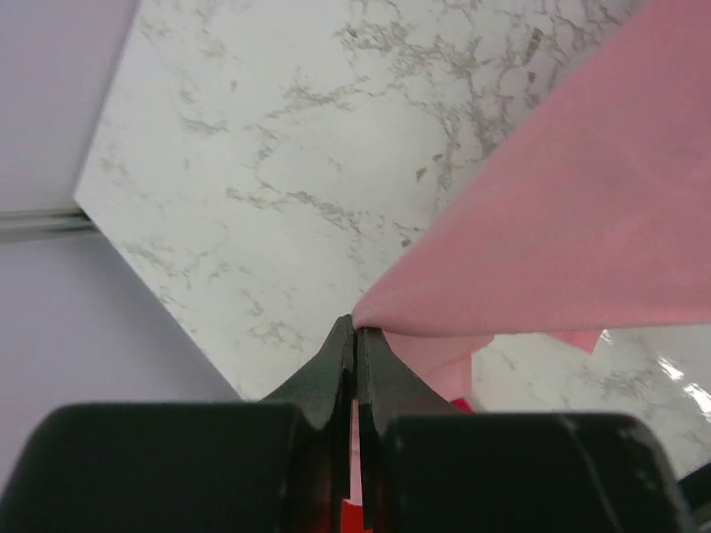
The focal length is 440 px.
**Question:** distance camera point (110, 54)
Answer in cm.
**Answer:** 51.9 cm

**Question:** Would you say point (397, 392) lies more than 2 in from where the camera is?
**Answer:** Yes

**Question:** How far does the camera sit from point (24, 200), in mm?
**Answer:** 573 mm

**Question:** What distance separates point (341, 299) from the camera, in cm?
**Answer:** 43.9 cm

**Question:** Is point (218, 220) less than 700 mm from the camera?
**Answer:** Yes

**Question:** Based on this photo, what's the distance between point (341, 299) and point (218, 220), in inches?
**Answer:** 7.0 in

